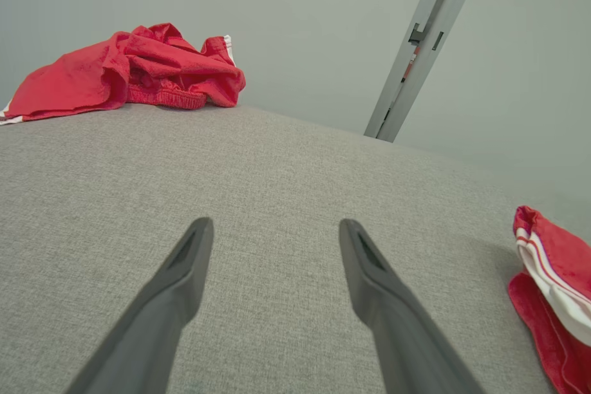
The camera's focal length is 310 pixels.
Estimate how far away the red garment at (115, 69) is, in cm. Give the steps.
Physical span ≈ 8.4 cm
Opposite edges: (113, 34), (119, 107)
Span in pixels = √((119 − 113)² + (107 − 34)²) = 73 px
Depth = focal length × physical span ÷ span in pixels = 310 × 8.4 ÷ 73 = 35.7 cm
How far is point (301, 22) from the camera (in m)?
0.611
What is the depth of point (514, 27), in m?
0.582
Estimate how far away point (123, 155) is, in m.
0.277
